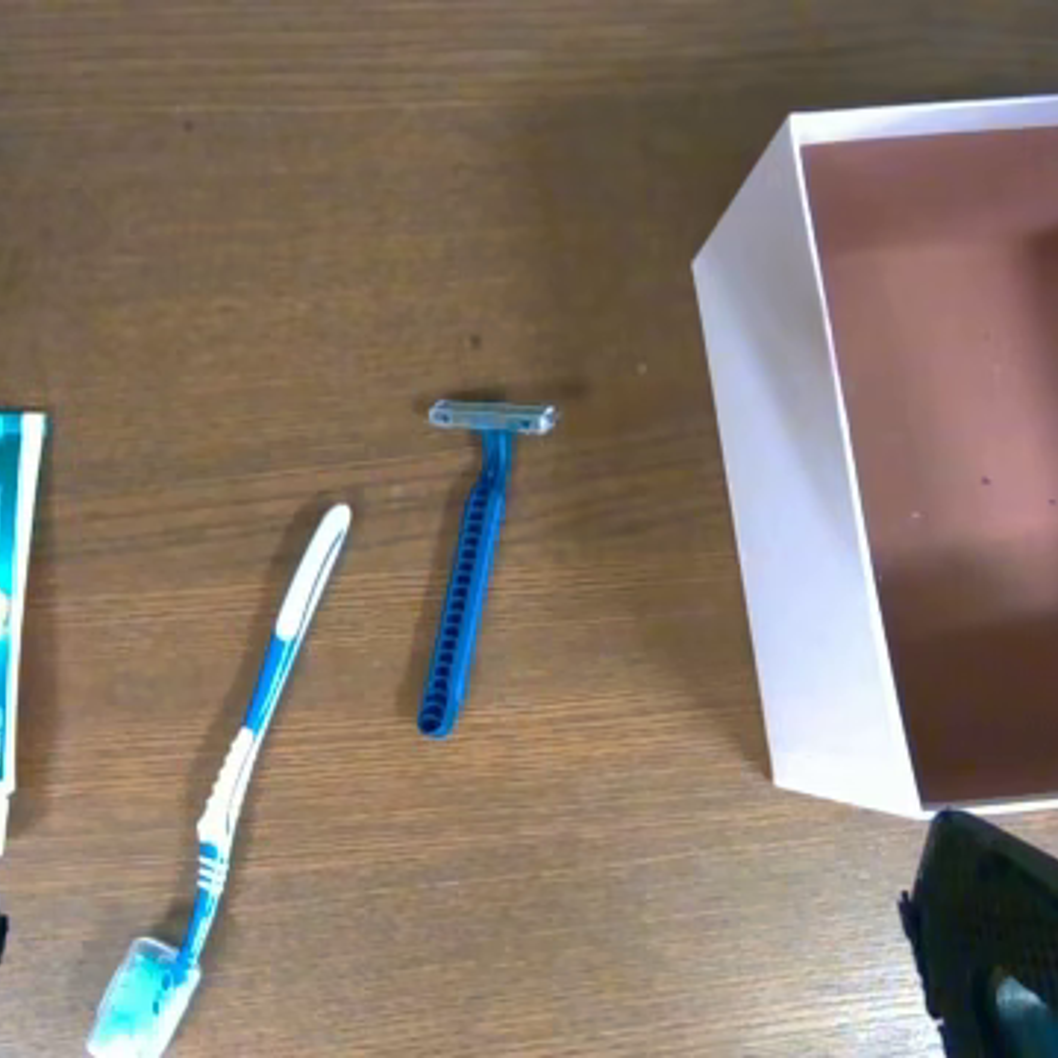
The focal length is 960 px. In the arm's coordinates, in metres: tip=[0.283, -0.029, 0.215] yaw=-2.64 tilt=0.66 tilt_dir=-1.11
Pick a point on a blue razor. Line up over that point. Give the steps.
Blue razor: at (501, 421)
Where the gripper would land: (434, 769)
Error right in the picture ~ 0.020 m
Error up in the picture ~ 0.116 m
Picture right, in the arm's axes = (cos(yaw), sin(yaw)) = (cos(-2.64), sin(-2.64)) = (-0.877, -0.481)
Picture up, in the arm's axes = (-sin(yaw), cos(yaw)) = (0.481, -0.877)
Move = error right * picture right + error up * picture up = 0.020 * (-0.877, -0.481) + 0.116 * (0.481, -0.877) = (0.038, -0.111) m
New position = tip + move = (0.283, -0.029) + (0.038, -0.111) = (0.321, -0.140) m
Distance to move = sqrt(0.038**2 + (-0.111)**2) = 0.117 m
Lined up before moving (within 0.02 m)? 0.117 >= 0.02, so no
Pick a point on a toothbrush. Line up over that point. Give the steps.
Toothbrush: at (154, 980)
Where the gripper would land: (434, 769)
Error right in the picture ~ -0.085 m
Error up in the picture ~ -0.064 m
Picture right, in the arm's axes = (cos(yaw), sin(yaw)) = (cos(-2.64), sin(-2.64)) = (-0.877, -0.481)
Picture up, in the arm's axes = (-sin(yaw), cos(yaw)) = (0.481, -0.877)
Move = error right * picture right + error up * picture up = -0.085 * (-0.877, -0.481) + (-0.064) * (0.481, -0.877) = (0.044, 0.097) m
New position = tip + move = (0.283, -0.029) + (0.044, 0.097) = (0.327, 0.068) m
Distance to move = sqrt(0.044**2 + 0.097**2) = 0.107 m
Lined up before moving (within 0.02 m)? 0.107 >= 0.02, so no
